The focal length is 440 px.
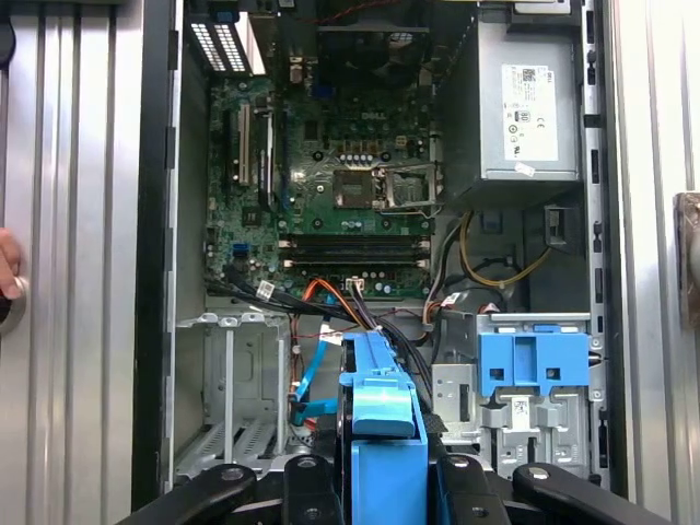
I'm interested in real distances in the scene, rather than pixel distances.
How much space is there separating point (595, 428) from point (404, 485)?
10.68 inches

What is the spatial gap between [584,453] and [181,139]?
1.389 ft

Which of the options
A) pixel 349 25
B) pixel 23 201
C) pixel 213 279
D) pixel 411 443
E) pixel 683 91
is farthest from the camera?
pixel 683 91

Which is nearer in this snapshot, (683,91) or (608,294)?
(608,294)

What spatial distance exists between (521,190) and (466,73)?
4.41 inches

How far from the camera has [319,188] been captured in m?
0.472

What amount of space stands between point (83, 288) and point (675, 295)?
68.0cm

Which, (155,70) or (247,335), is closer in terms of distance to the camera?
(155,70)

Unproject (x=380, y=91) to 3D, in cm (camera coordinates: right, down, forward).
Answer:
(3.7, -19.7, 48.3)

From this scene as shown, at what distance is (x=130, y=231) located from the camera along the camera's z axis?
0.486m

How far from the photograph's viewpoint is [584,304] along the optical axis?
33.8 centimetres

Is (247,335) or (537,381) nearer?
(537,381)

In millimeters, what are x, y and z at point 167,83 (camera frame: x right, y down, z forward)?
(-133, -136, 319)

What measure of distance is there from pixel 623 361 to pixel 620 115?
0.342 meters

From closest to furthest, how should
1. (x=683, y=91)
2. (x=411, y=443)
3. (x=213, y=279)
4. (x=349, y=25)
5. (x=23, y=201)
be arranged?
(x=411, y=443)
(x=349, y=25)
(x=213, y=279)
(x=23, y=201)
(x=683, y=91)

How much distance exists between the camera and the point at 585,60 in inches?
13.23

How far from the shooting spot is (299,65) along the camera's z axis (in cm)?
46.0

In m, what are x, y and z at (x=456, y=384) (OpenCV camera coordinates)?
(0.082, 0.088, 0.325)

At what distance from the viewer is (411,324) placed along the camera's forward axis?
0.473 m

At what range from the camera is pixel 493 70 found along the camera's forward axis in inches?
13.53

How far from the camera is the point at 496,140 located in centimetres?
34.0

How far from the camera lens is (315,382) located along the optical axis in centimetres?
47.4

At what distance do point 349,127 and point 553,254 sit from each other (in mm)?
250
